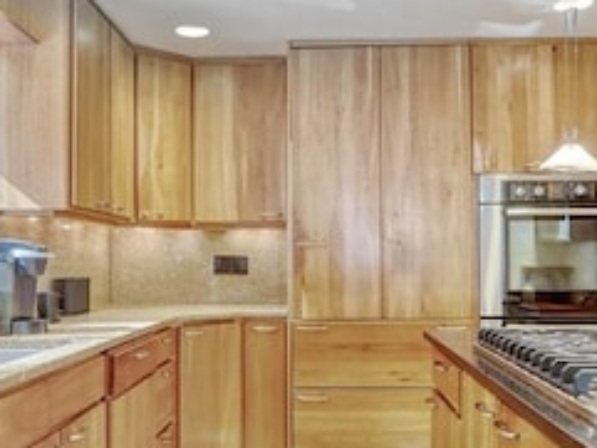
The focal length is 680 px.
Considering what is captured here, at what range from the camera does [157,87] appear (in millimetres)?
3782

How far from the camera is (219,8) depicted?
3149mm

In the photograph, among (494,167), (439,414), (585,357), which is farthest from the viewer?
(494,167)

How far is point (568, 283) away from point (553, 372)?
94.6 inches

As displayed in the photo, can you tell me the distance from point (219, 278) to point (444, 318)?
4.60ft

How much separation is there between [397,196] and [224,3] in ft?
4.23

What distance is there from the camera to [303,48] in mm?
3638

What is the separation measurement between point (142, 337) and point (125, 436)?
0.40 meters

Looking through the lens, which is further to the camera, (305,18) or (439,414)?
(305,18)

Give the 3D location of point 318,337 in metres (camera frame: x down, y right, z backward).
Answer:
(0.60, 0.10, -3.50)

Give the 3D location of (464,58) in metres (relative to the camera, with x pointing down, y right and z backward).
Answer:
(-0.86, 0.86, -3.63)

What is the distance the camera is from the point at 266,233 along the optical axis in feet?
13.5

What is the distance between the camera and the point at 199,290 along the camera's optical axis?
163 inches

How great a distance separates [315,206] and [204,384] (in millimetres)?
1079

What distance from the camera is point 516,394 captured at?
132 centimetres

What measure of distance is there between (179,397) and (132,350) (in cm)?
77

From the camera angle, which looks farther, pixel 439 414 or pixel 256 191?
pixel 256 191

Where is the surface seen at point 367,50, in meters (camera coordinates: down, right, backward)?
(-0.90, 0.36, -3.63)

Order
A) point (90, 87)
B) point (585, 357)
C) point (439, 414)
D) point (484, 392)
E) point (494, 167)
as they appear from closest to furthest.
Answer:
point (585, 357)
point (484, 392)
point (439, 414)
point (90, 87)
point (494, 167)

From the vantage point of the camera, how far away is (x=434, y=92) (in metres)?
3.61

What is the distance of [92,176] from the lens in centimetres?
303

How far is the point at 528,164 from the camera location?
11.7ft

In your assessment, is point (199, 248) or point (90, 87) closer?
point (90, 87)
